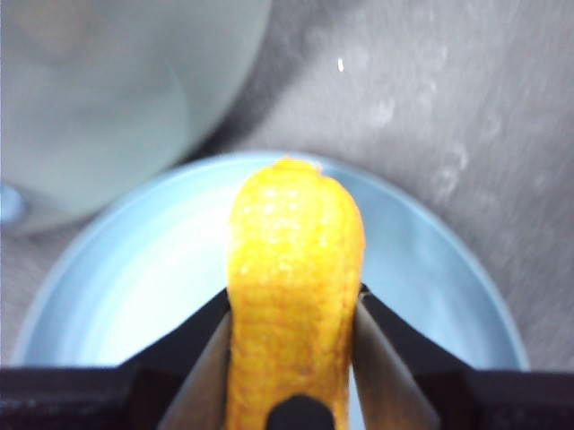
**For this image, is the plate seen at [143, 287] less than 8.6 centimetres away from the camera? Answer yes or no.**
no

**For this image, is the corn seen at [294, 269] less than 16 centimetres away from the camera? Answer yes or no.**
yes

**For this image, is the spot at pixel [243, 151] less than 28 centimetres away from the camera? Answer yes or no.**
yes

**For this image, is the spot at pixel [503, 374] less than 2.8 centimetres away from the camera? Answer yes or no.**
no

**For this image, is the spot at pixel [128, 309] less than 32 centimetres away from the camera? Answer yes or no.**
yes

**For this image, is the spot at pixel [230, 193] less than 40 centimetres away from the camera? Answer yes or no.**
yes

